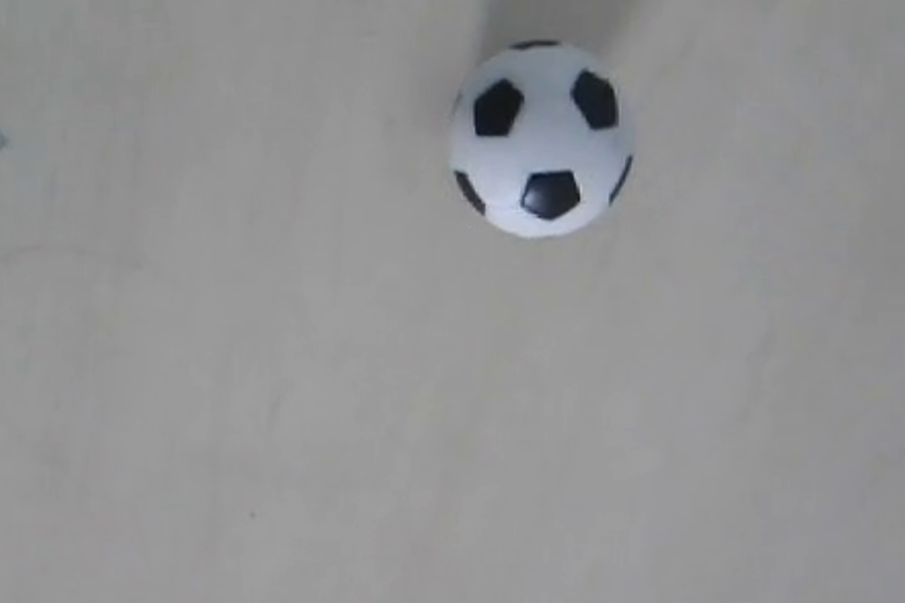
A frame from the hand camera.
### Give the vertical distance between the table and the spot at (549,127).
It's 3.3 cm up.

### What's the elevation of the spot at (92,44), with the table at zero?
It's 0.0 cm up.

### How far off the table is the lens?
The camera is at 20.1 cm.

